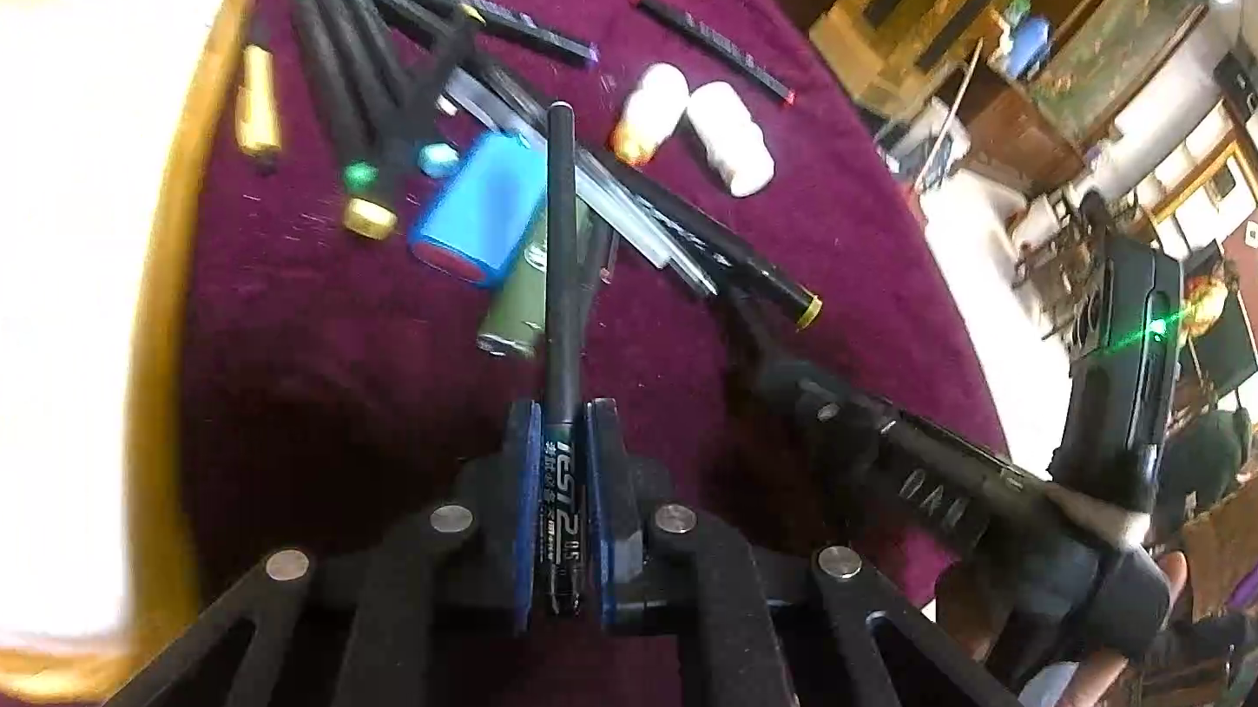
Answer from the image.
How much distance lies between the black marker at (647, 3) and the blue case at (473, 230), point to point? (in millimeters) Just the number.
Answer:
277
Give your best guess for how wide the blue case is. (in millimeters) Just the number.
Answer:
37
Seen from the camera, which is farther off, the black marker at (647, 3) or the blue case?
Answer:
black marker
